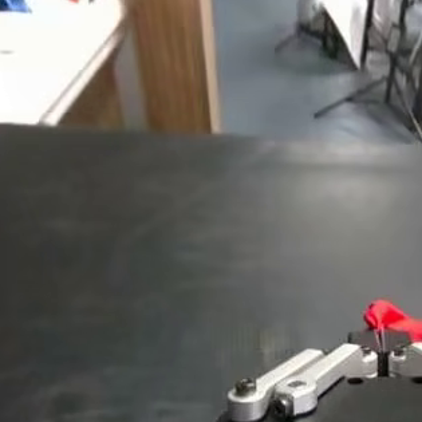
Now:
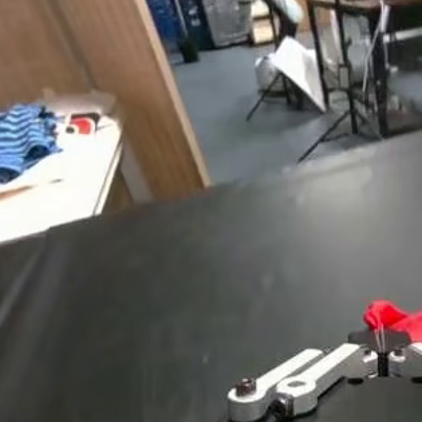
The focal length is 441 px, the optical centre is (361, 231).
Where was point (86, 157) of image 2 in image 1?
[63, 31]
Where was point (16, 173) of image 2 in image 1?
out of view
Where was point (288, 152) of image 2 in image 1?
[309, 100]
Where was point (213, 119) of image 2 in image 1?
[239, 38]
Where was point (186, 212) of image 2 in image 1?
[172, 164]
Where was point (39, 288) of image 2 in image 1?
out of view
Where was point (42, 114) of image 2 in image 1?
out of view
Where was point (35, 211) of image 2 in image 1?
out of view
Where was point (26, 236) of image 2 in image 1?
out of view
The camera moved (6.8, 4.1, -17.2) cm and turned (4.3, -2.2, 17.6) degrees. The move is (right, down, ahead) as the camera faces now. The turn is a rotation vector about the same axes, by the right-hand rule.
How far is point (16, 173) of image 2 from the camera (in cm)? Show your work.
Match in image 1: out of view, so can't triangulate
Estimated depth ~ 64.5 cm
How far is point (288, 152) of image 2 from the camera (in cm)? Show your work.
Match in image 1: (309, 100)
Lens distortion: small
With the camera's turn undone = (309, 100) rotated by (-4.3, 2.2, -17.6) degrees = (295, 154)
Shift in x = 295 - 288 = 7 px, too small to triangulate
Estimated depth ~ 266.6 cm
